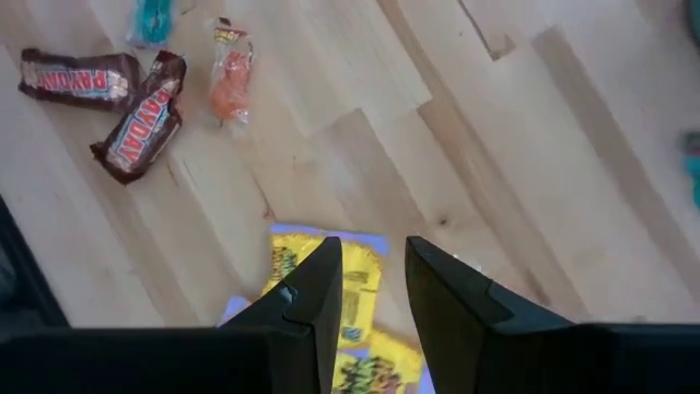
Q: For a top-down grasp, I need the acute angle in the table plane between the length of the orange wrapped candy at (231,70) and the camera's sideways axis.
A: 87 degrees
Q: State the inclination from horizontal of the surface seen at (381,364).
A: 5 degrees
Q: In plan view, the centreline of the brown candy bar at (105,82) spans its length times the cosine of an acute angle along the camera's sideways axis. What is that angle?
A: 6 degrees
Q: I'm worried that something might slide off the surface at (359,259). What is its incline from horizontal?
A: 14 degrees
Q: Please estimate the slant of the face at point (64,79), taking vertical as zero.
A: 76 degrees
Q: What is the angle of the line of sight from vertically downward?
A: 7 degrees
